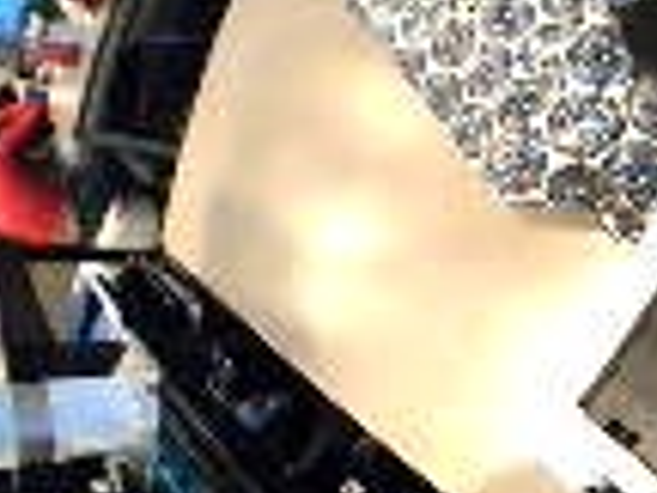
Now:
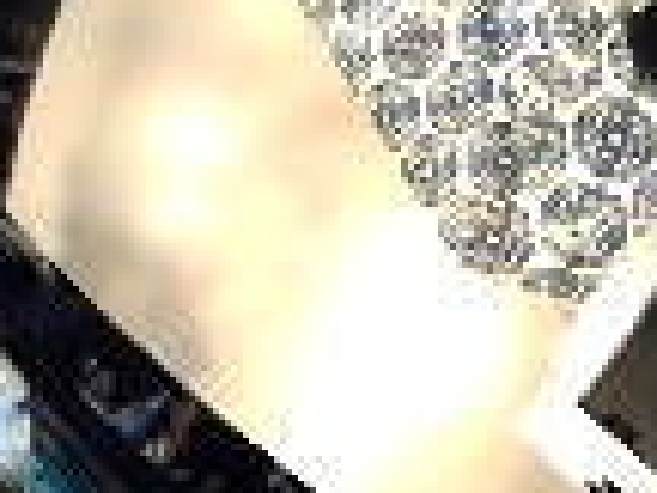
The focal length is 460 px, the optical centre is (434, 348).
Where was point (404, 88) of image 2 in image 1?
[446, 74]
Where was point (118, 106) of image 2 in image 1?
[249, 144]
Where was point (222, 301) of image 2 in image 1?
[324, 282]
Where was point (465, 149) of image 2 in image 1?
[495, 105]
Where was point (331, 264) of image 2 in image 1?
[408, 234]
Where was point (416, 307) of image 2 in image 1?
[477, 257]
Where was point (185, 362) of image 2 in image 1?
[293, 342]
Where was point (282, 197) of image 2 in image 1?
[371, 188]
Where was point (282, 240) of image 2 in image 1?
[371, 222]
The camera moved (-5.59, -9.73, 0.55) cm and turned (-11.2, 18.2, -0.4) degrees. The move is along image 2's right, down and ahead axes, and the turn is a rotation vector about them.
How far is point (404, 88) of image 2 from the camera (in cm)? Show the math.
Same point in image 1: (446, 74)
Lens distortion: too large to triangulate
Estimated depth ≈ 22.9 cm
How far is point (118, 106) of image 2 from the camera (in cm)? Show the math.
Same point in image 1: (249, 144)
Lens distortion: too large to triangulate
Estimated depth ≈ 32.2 cm
